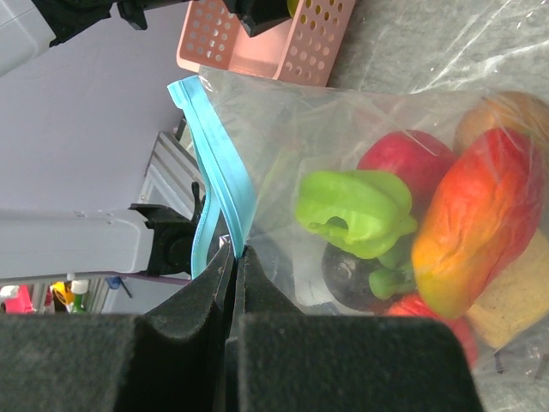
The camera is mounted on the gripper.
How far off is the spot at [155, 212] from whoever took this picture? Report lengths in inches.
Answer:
Approx. 16.4in
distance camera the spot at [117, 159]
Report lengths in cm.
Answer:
Approx. 65.8cm
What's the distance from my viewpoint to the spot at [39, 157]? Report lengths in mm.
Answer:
Approx. 573mm
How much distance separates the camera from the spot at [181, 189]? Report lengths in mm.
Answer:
Approx. 613mm
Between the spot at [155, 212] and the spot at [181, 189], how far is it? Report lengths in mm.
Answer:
Approx. 201mm
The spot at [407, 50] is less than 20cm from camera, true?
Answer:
No
